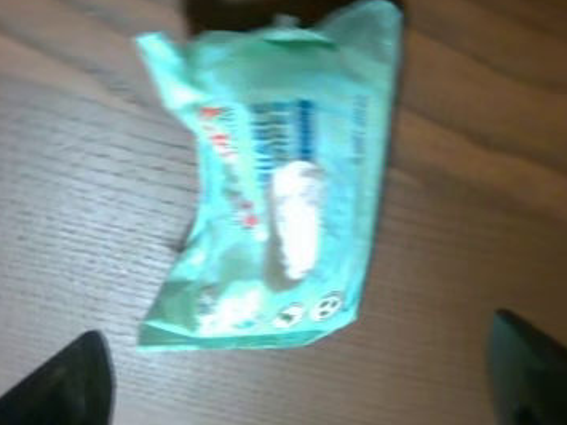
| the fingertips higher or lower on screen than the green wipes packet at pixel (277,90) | lower |
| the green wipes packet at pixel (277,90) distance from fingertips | 72 mm |
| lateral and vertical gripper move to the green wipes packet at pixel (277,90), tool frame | 2 mm to the left, then 34 mm up |
